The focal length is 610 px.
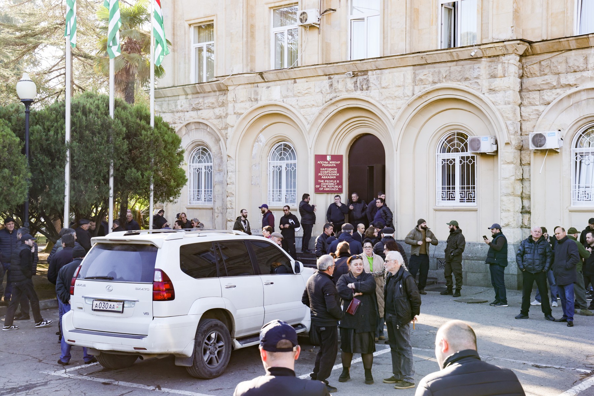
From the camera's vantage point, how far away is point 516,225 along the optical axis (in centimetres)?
1565

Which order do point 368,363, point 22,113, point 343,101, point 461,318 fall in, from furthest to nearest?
point 343,101 > point 22,113 > point 461,318 > point 368,363

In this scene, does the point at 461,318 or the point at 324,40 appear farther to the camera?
the point at 324,40

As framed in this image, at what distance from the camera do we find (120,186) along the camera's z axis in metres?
16.0

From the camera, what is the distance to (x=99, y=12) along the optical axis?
21.8m

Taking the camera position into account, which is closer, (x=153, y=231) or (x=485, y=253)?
(x=153, y=231)

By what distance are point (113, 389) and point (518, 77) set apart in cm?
1286

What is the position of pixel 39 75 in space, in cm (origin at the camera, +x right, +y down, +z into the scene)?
(-1161, -552, 2752)

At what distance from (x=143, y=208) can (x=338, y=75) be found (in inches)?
548

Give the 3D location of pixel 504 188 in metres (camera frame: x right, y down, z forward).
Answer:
(5.32, -0.24, 15.64)

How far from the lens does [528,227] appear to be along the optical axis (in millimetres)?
15859

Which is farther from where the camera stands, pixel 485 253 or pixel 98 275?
pixel 485 253

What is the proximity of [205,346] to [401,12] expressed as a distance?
12.9 m

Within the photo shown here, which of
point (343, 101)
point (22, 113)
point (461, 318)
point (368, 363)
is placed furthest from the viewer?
point (343, 101)

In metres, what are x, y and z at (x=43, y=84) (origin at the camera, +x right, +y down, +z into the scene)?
(-11.39, -5.08, 27.42)

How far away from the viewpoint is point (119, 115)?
16109 millimetres

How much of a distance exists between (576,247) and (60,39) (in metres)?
23.5

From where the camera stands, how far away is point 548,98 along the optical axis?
1547 cm

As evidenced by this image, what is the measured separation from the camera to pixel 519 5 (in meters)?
16.0

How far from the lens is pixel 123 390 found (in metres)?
7.35

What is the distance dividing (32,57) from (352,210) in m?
17.7

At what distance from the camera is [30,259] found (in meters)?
11.0

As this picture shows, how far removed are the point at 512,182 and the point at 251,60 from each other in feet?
32.2
